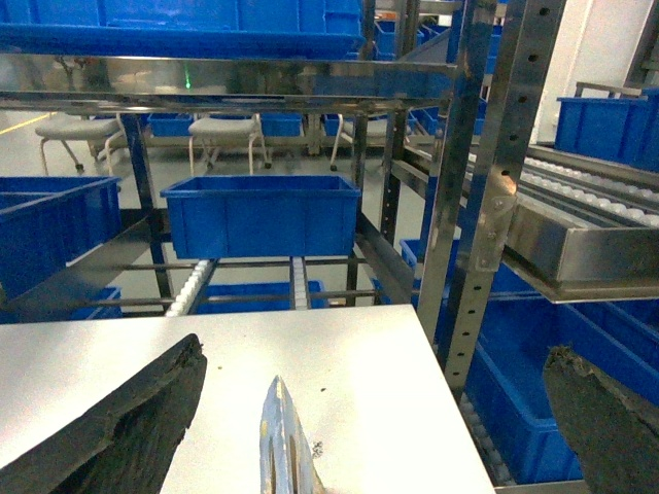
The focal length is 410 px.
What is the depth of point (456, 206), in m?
0.568
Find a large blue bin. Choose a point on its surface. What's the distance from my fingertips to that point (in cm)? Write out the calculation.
Where the fingertips would meet: pixel (373, 347), depth ~ 10.1 cm
Large blue bin: pixel (222, 216), depth ~ 99.2 cm
Ahead = object depth - fingertip depth = 99.2 - 10.1 = 89.1 cm
Right of the fingertips ~ -28.4 cm
Down from the fingertips ~ -11.3 cm
Total distance = sqrt(ahead**2 + right**2 + down**2) = sqrt(89.1**2 + (-28.4)**2 + (-11.3)**2) = 94.2 cm
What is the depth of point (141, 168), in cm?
119.9
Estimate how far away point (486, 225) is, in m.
0.611
